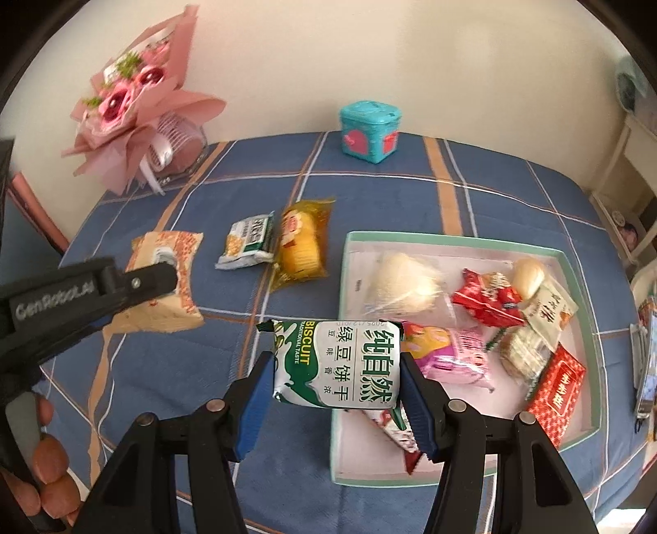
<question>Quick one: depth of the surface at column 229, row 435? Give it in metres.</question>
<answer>About 0.066 m.</answer>
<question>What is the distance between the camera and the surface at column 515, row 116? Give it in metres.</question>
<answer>Close to 0.306 m.</answer>
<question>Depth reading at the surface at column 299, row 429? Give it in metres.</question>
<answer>Roughly 0.189 m.</answer>
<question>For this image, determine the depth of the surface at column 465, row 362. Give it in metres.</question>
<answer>Close to 0.162 m.</answer>
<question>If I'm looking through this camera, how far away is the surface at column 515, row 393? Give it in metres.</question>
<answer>Maybe 0.181 m.</answer>
